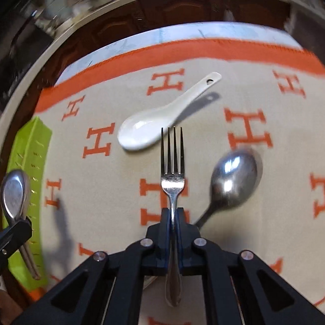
farther target (the white ceramic spoon located at <151, 125>, the fork located at <173, 183>): The white ceramic spoon.
the cloth located at <296, 149> depth (from camera): 11.1 centimeters.
farther from camera (the steel spoon located at <234, 177> vs the spot at pixel <91, 116>): The spot at pixel <91, 116>.
lens-to-spot at pixel <203, 235> distance: 11.4 centimeters.
the spot at pixel <110, 127> distance from viewpoint: 18.2 centimeters.
farther from lens, the spot at pixel <113, 135> or the spot at pixel <231, 152>: The spot at pixel <113, 135>.
